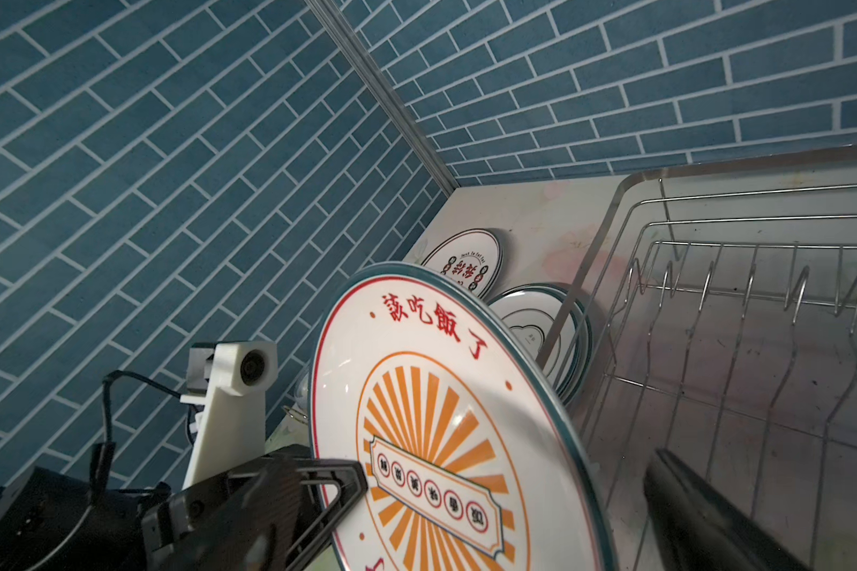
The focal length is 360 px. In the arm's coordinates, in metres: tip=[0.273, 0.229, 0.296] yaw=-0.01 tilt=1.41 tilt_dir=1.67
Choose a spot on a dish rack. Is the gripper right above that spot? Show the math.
Dish rack: pixel (769, 282)
Where the gripper would land: (535, 528)
Error right in the picture ≈ 0.187 m
Error up in the picture ≈ 0.232 m
Picture right, in the arm's axes = (cos(yaw), sin(yaw)) = (cos(-0.01), sin(-0.01)) = (1.000, -0.010)
Picture up, in the arm's axes = (-sin(yaw), cos(yaw)) = (0.010, 1.000)
Move = error right × picture right + error up × picture up = 0.187 × (1.000, -0.010) + 0.232 × (0.010, 1.000) = (0.189, 0.230) m
Target = tip + move = (0.273, 0.229) + (0.189, 0.230) = (0.462, 0.459) m
Distance to move = √(0.189² + 0.230²) = 0.298 m
Lined up (within 0.02 m)? 0.298 ≥ 0.02, so no
